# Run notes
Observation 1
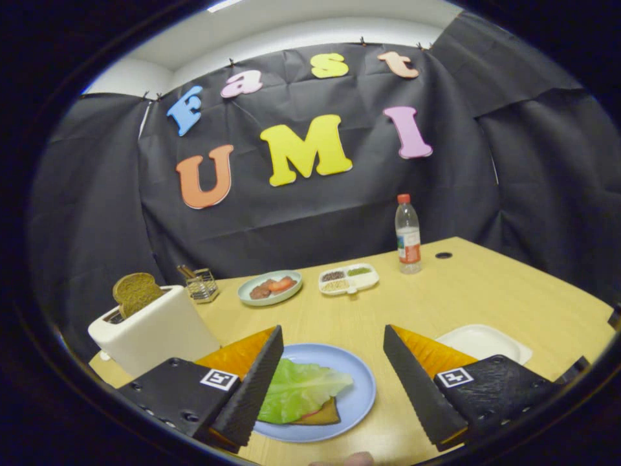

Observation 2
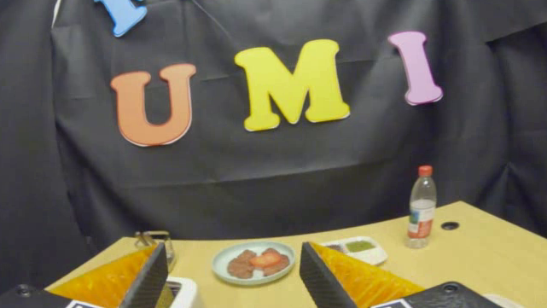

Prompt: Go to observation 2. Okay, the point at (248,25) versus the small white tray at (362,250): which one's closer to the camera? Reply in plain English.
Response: The small white tray at (362,250), by the look of it.

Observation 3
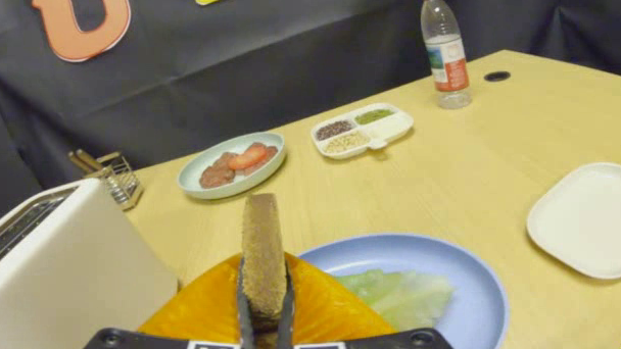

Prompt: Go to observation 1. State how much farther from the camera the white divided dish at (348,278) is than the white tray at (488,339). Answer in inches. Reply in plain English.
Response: The white divided dish at (348,278) sits 15.3 inches further back.

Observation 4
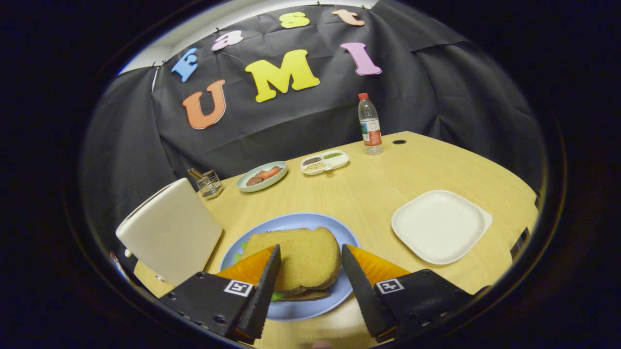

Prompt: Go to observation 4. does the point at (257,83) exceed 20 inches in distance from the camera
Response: yes

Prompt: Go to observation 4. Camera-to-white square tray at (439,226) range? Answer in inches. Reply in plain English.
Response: Somewhere near 6.1 inches.

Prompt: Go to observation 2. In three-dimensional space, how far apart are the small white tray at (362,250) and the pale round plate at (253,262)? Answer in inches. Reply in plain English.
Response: roughly 10.6 inches

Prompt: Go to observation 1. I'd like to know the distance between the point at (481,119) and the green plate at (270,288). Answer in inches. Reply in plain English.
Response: Around 49.7 inches.

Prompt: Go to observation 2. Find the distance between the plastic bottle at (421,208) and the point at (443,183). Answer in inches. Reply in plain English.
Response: approx 19.2 inches

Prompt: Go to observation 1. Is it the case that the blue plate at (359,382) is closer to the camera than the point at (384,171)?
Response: yes

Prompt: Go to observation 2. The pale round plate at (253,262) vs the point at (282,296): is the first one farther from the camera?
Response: yes

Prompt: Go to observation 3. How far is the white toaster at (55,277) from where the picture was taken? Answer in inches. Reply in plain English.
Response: It's about 6.0 inches away.

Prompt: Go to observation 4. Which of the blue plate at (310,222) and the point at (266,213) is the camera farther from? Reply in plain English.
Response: The point at (266,213), by depth.

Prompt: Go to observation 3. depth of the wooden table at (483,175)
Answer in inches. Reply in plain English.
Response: The wooden table at (483,175) sits about 13.5 inches away.

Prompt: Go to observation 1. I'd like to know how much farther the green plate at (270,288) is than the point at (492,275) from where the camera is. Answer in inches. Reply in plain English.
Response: The gap is 10.1 inches.

